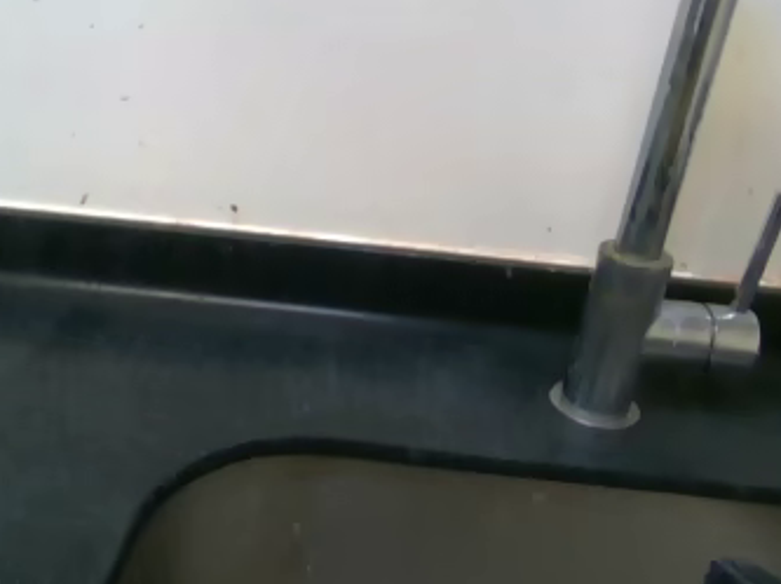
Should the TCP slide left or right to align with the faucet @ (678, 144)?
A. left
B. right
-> B.
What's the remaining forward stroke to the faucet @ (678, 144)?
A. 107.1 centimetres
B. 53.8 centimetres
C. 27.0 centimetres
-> C.
